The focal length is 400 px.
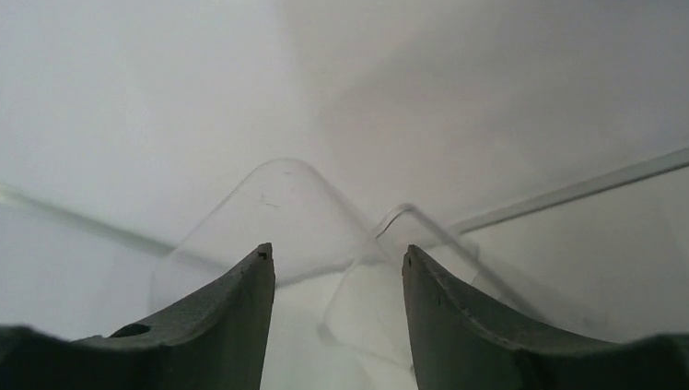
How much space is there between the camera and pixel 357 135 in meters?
0.58

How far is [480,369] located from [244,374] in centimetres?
6.1

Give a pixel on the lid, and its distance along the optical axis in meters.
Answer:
[290,205], 0.775 meters

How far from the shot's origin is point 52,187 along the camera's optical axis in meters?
0.87

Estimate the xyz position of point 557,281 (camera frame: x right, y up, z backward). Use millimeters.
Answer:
(298, -121, -551)

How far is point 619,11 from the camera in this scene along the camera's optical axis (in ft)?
1.26

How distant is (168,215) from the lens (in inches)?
34.24

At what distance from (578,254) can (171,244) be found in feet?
3.00

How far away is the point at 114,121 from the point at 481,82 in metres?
0.55

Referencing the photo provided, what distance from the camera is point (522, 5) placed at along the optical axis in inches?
15.45

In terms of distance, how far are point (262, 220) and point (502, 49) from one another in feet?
1.91

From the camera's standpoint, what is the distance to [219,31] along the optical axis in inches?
18.11

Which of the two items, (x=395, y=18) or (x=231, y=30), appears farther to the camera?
(x=231, y=30)

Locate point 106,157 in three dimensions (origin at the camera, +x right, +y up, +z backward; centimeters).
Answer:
(-43.6, 6.9, -72.2)

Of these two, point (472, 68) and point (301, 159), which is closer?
point (472, 68)

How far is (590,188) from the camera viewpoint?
569 mm

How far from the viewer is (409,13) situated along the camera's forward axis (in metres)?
0.41
